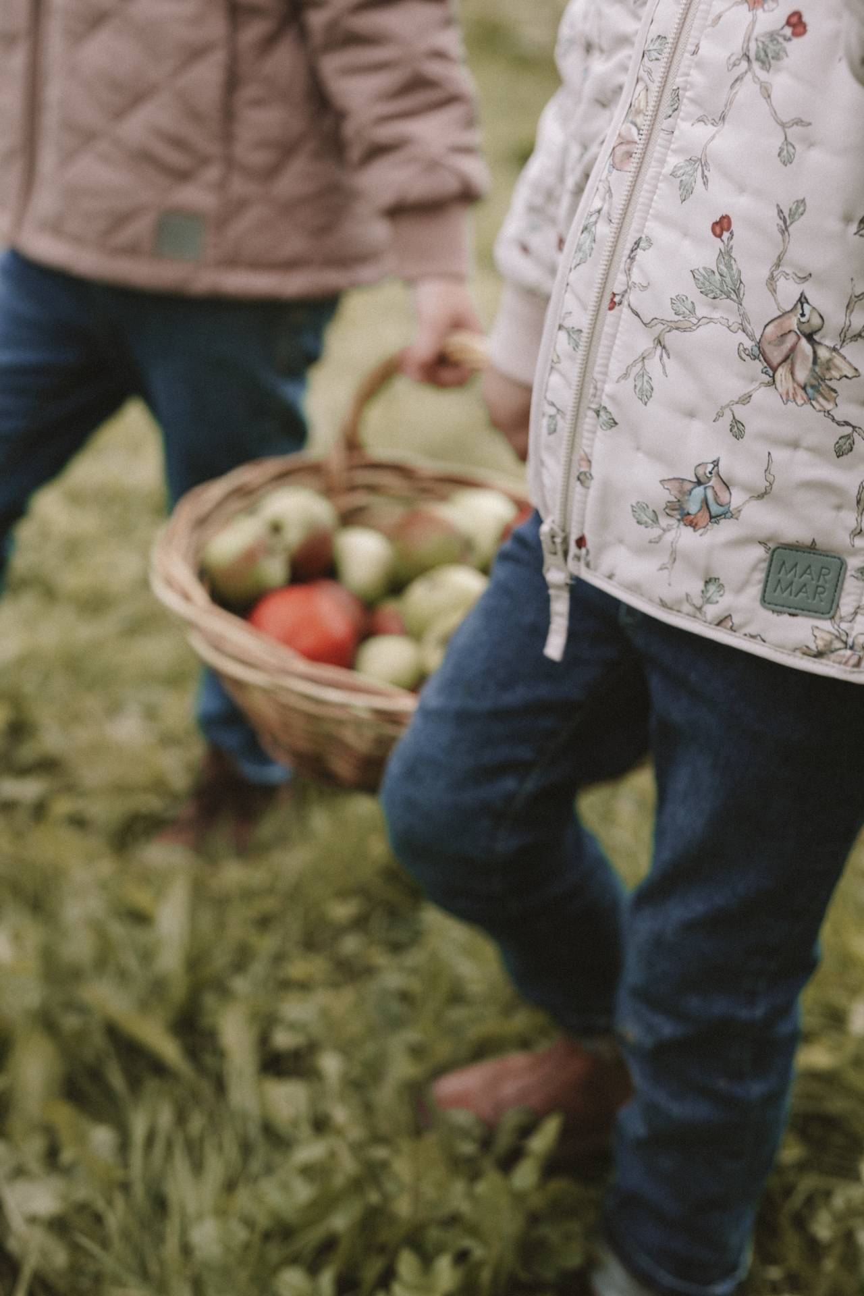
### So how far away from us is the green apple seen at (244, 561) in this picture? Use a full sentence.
In this image, the depth of the green apple seen at (244, 561) is roughly 1.482m.

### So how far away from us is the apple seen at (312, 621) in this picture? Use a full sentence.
In this image, the depth of the apple seen at (312, 621) is roughly 1.450m.

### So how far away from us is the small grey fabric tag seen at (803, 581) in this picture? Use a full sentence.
In this image, the depth of the small grey fabric tag seen at (803, 581) is roughly 0.994m.

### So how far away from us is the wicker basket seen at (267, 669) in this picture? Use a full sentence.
In this image, the depth of the wicker basket seen at (267, 669) is roughly 1.316m.

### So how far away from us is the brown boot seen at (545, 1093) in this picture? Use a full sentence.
In this image, the depth of the brown boot seen at (545, 1093) is roughly 1.381m.

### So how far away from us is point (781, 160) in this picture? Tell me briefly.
In this image, the depth of point (781, 160) is roughly 0.946m.

